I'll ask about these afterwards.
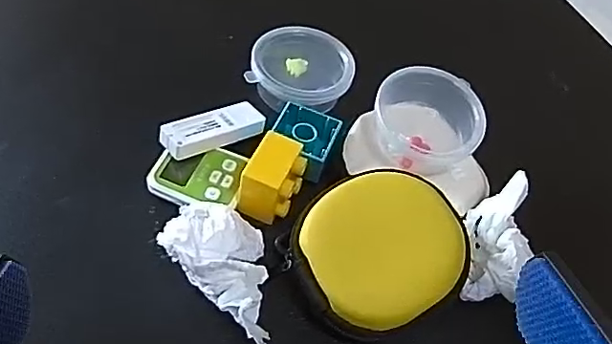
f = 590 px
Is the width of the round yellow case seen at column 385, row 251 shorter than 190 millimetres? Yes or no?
yes
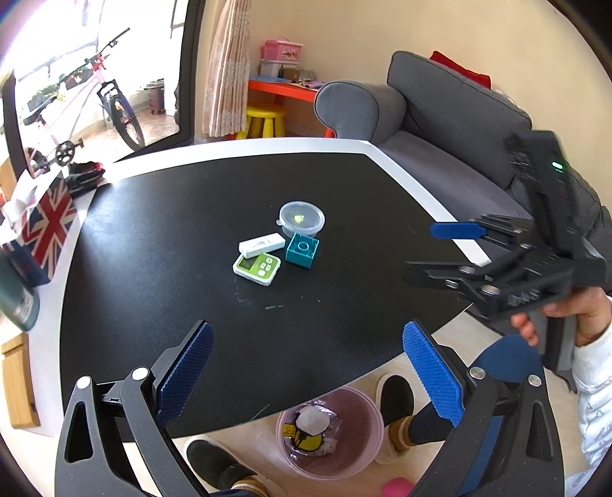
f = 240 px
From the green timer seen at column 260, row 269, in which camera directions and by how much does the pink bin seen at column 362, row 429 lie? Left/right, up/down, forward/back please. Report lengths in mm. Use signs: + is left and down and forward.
[-176, 372, 165]
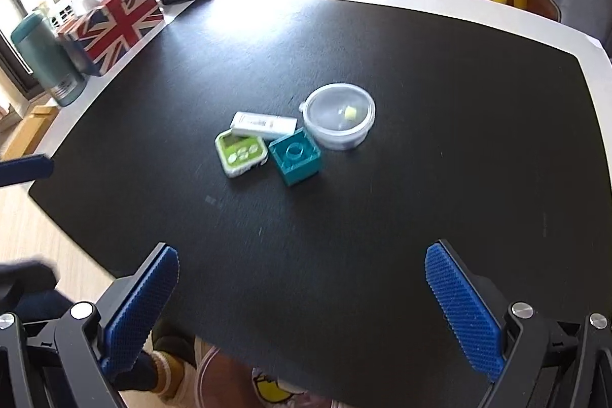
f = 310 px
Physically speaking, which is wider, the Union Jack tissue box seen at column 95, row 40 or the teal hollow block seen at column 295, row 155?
Union Jack tissue box
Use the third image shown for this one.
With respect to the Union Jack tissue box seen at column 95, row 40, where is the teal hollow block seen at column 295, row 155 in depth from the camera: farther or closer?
closer
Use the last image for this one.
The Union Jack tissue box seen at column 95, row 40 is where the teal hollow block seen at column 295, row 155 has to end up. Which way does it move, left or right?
left
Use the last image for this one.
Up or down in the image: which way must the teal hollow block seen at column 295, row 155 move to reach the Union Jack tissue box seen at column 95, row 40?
up
